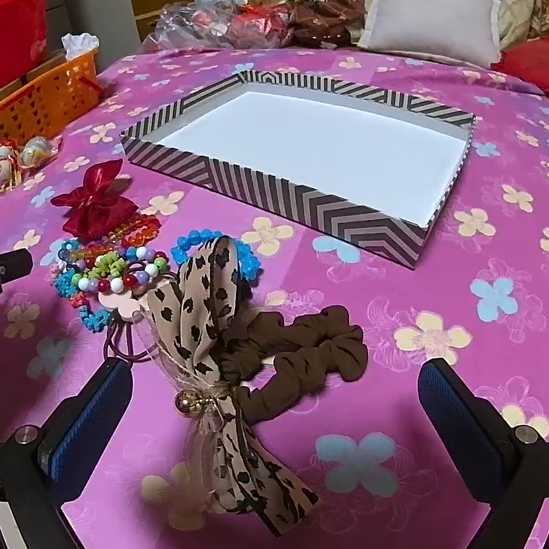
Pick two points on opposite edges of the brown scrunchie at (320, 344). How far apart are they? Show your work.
Real size ~ 4.5 cm
Opposite edges: (272, 312), (309, 392)
Size in the image = sqrt((309 - 272)**2 + (392 - 312)**2) = 88 px
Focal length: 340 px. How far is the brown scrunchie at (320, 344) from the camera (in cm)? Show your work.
Depth = focal length * real size / size in the image = 340 * 4.5 / 88 = 17.4 cm
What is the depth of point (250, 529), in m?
0.12
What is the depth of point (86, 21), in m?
1.21
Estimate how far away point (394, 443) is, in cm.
14.1
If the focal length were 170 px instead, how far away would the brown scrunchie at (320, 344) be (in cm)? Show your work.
Depth = focal length * real size / size in the image = 170 * 4.5 / 88 = 8.7 cm
